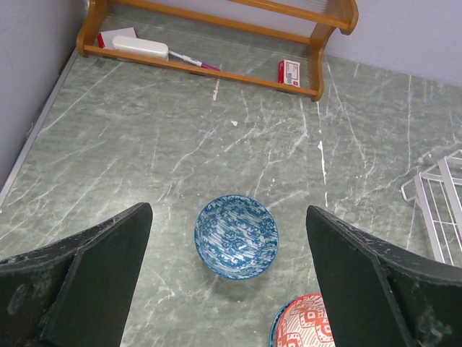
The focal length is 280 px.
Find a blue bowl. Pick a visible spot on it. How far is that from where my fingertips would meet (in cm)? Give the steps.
Where the fingertips would meet: at (232, 211), depth ≈ 14.9 cm
Blue bowl: at (236, 238), depth ≈ 43.4 cm
Forward = object depth - fingertip depth = 43.4 - 14.9 = 28.5 cm
Right of the fingertips ≈ 0.8 cm
Down from the fingertips ≈ 7.9 cm
Straight-line distance = √(forward² + right² + down²) = √(28.5² + 0.8² + 7.9²) = 29.6 cm
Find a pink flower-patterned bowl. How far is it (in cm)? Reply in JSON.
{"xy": [304, 327], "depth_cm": 33.8}
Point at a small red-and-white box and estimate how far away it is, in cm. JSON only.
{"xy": [289, 69], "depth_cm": 61.2}
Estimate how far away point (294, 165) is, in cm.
53.0
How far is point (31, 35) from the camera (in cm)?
45.0
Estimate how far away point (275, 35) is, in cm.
67.7
